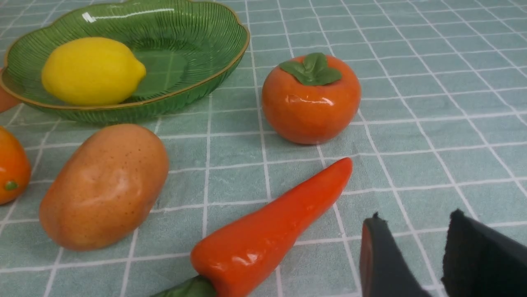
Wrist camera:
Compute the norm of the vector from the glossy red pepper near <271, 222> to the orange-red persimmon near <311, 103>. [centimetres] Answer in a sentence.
The segment joining the glossy red pepper near <271, 222> and the orange-red persimmon near <311, 103> has a length of 10.2 centimetres.
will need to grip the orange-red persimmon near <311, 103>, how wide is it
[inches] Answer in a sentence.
The span of the orange-red persimmon near <311, 103> from edge to edge is 3.3 inches.
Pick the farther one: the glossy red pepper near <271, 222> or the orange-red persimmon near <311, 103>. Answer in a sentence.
Comparing the orange-red persimmon near <311, 103> and the glossy red pepper near <271, 222>, the more distant object is the orange-red persimmon.
